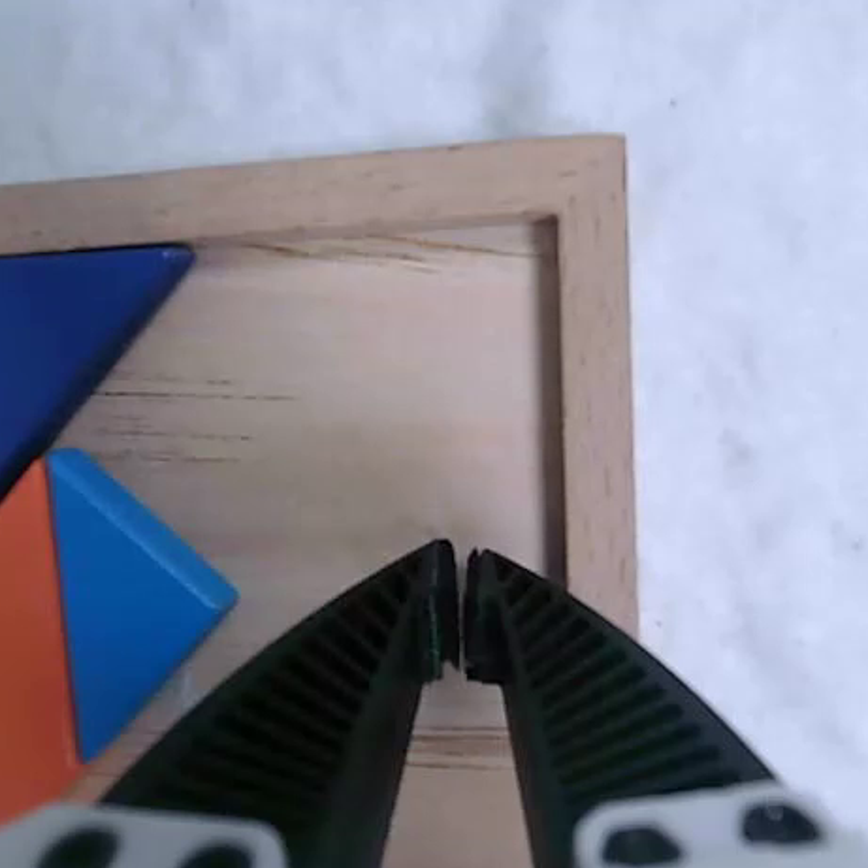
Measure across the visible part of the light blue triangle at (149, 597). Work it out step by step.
True span ≈ 2.6 cm
Edges: (63, 606), (231, 589)
Span in the image = √((231 - 63)² + (606 - 589)²) = 169 px
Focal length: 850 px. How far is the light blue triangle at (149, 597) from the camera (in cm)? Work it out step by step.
Distance from the camera = focal length · true span / span in the image = 850 · 2.6 / 169 = 13.1 cm
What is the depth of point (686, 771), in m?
0.087
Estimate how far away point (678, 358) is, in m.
0.128
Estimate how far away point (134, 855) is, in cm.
7.2
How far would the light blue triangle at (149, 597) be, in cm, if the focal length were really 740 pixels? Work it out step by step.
Distance from the camera = focal length · true span / span in the image = 740 · 2.6 / 169 = 11.4 cm
